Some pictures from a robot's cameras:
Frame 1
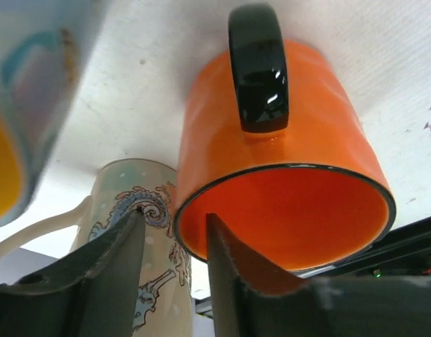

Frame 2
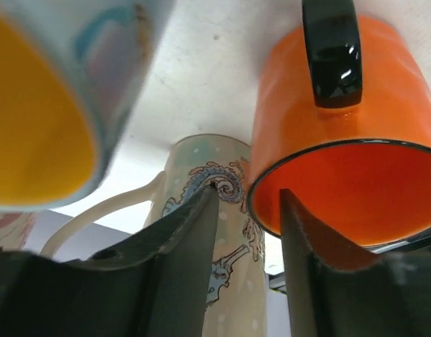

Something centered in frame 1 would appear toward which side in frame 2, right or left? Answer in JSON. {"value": "right"}
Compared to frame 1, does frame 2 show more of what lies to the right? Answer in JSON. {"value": "no"}
